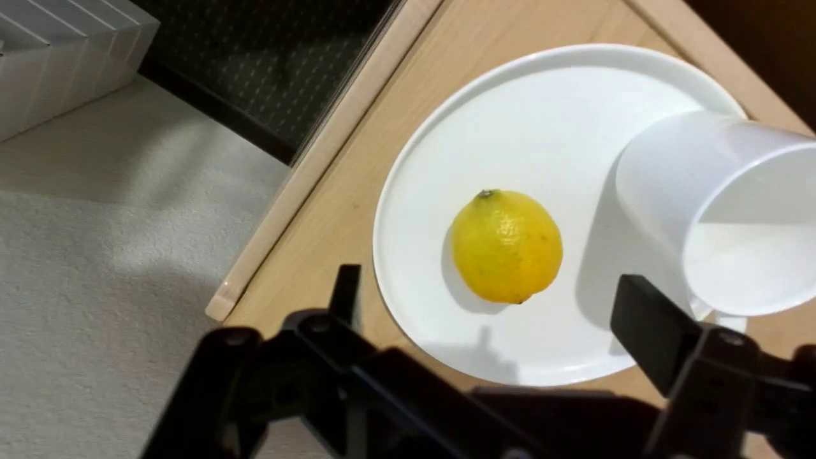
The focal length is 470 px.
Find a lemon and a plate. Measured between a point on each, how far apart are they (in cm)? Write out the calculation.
Lemon: at (509, 248), depth: about 27.0 cm
Plate: at (549, 115), depth: about 29.6 cm
Offset across the image: about 8.9 cm
Depth offset = 29.6 - 27.0 = 2.6 cm
Total distance = sqrt(offset across the image^2 + depth offset^2) = sqrt(8.9^2 + 2.6^2) = 9.3 cm
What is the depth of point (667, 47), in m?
0.28
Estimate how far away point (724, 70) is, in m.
0.29
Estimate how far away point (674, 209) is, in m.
0.23
